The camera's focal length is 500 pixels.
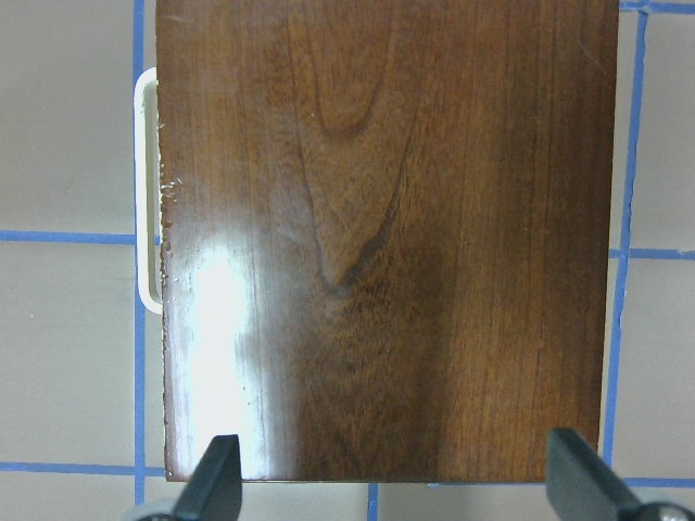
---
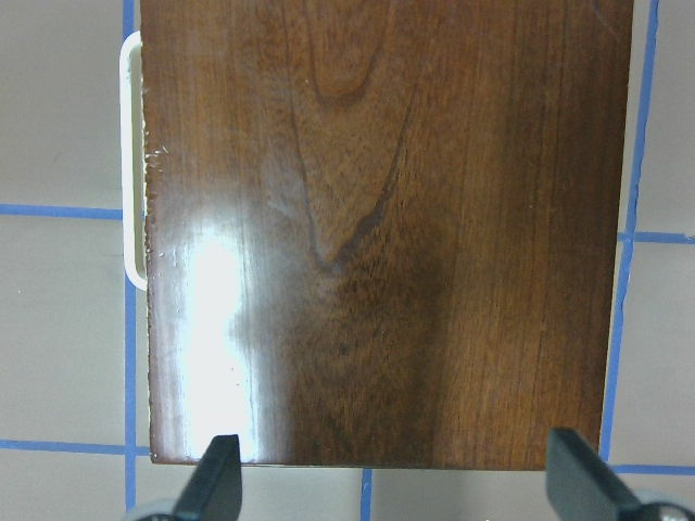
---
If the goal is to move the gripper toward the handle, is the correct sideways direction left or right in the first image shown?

left

